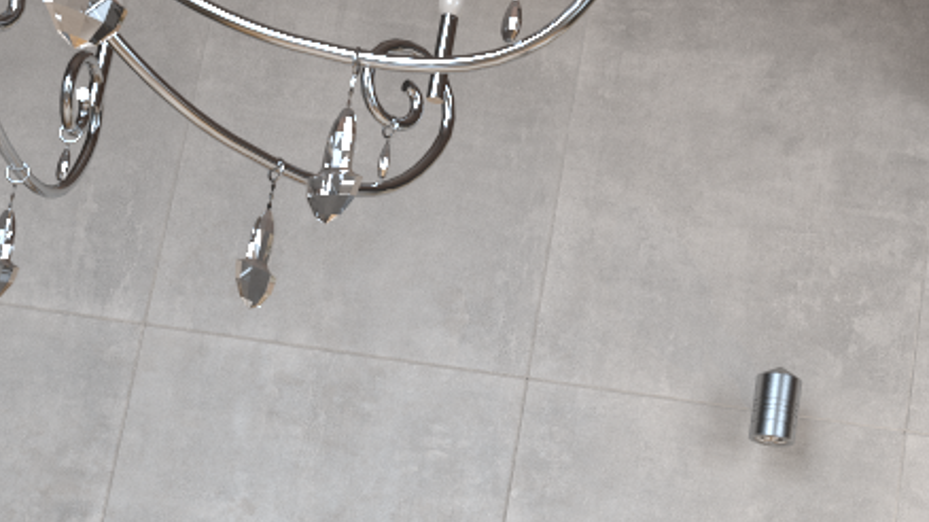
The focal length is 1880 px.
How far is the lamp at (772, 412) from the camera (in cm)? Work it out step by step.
Edge pixels: (782, 368), (772, 445)
Actual span ≈ 17.2 cm
Apparent span = √((782 - 772)² + (445 - 368)²) = 78 px
Distance = focal length · actual span / apparent span = 1880 · 17.2 / 78 = 414.6 cm
